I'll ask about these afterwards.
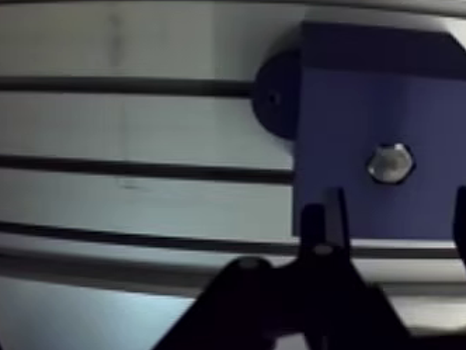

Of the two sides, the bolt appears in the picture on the right.
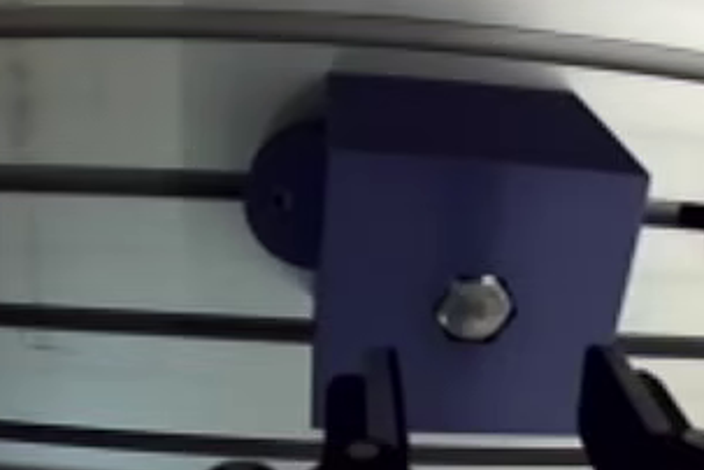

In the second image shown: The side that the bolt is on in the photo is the right.
